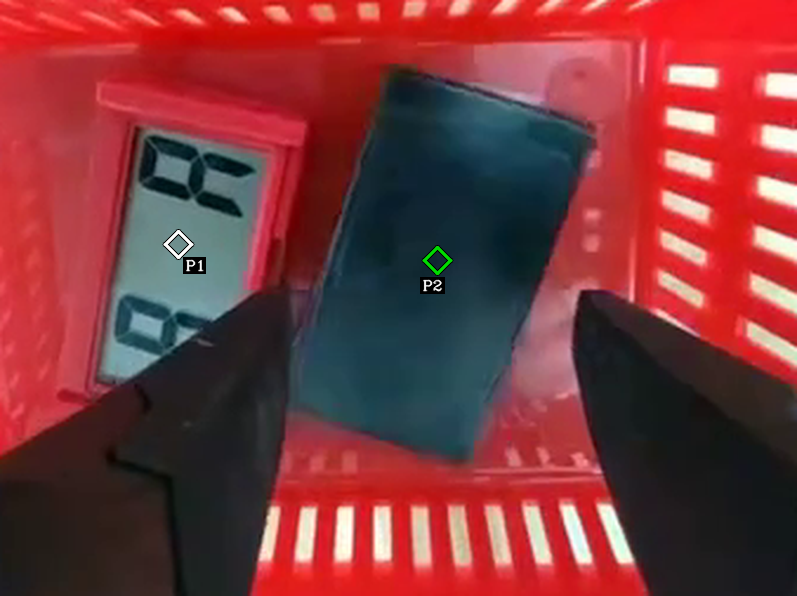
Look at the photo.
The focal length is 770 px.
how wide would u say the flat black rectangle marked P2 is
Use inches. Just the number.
1.3
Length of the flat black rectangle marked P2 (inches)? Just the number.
2.4
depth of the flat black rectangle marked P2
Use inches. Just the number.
4.9
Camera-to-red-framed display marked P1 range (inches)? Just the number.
5.1
